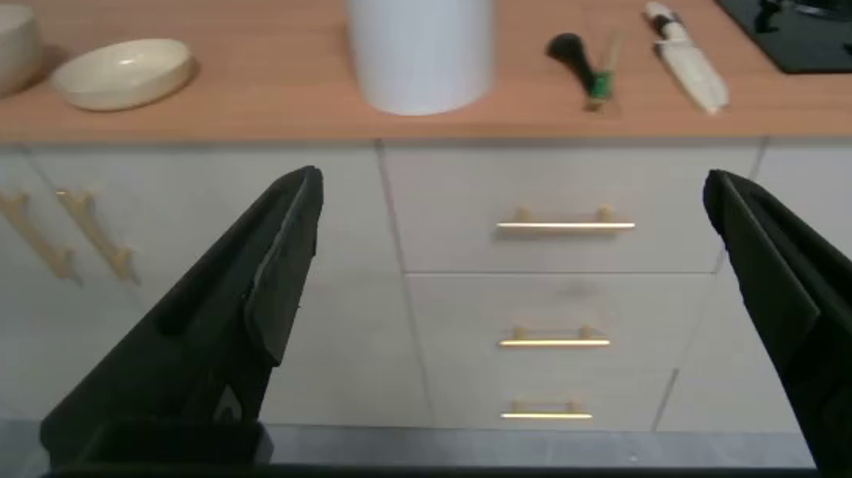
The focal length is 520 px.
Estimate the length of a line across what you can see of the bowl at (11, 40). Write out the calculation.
True size ≈ 10.1 cm
Edge pixels: (11, 5), (11, 92)
Size in the image = 92 - 5 = 87 px
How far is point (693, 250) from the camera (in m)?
0.616
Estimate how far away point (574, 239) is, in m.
0.607
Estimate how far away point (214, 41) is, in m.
0.648
